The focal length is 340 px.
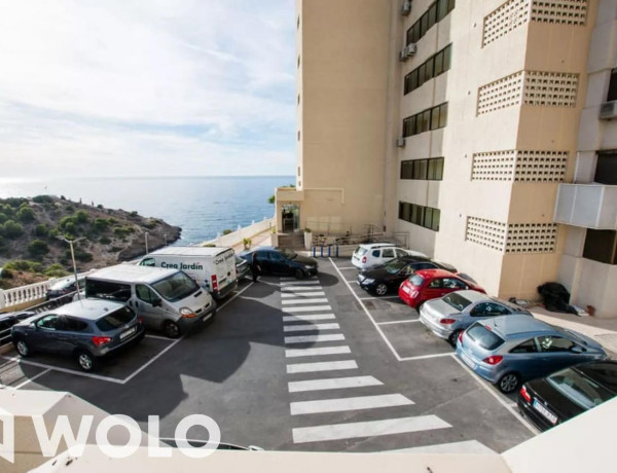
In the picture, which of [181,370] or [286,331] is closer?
[181,370]

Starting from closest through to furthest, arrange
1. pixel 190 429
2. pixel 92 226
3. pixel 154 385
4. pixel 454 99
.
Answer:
pixel 190 429 → pixel 154 385 → pixel 454 99 → pixel 92 226

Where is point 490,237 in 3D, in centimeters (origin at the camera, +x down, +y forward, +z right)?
(2, 1550, 839)

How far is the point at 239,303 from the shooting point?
49.0 feet

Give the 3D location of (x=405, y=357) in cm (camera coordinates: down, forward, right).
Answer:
(378, 1048, 304)

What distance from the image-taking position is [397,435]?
23.8 feet

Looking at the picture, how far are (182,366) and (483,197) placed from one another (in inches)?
573

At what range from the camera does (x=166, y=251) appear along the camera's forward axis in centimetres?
1470

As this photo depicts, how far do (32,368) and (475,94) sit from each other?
20.5 meters

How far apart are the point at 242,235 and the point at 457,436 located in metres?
23.8

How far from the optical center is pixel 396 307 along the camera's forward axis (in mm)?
14328

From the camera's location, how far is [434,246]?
20438 mm

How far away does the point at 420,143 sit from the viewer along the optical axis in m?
22.6

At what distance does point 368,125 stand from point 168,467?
2845 cm

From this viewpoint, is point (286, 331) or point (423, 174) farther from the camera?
point (423, 174)

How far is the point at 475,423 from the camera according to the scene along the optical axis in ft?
25.2

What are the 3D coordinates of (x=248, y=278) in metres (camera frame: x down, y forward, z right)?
(2.33, 18.77, -3.37)

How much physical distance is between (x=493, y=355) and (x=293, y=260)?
11.6 m

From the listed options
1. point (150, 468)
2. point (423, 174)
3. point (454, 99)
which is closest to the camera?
point (150, 468)

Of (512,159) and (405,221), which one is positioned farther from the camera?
(405,221)

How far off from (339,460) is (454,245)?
18407 mm

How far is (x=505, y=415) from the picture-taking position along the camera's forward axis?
7.96m

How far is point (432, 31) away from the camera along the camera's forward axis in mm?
20734
